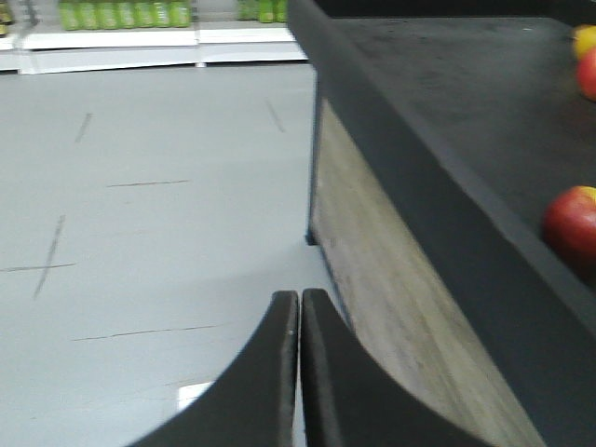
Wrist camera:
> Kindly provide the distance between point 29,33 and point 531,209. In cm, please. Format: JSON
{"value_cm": 292.1}
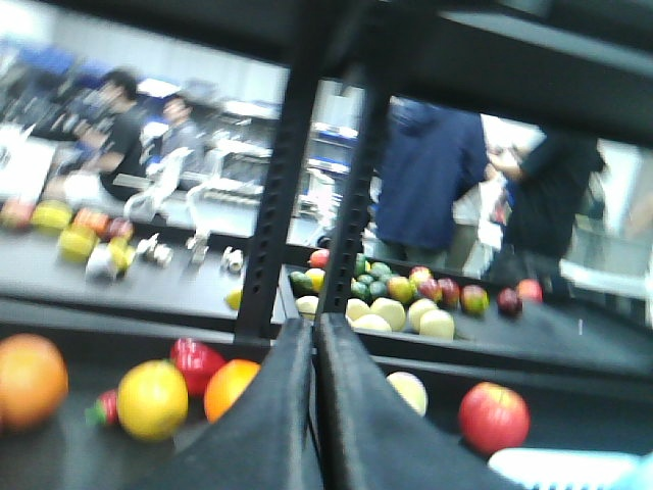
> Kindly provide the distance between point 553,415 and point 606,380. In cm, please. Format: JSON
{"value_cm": 21.1}
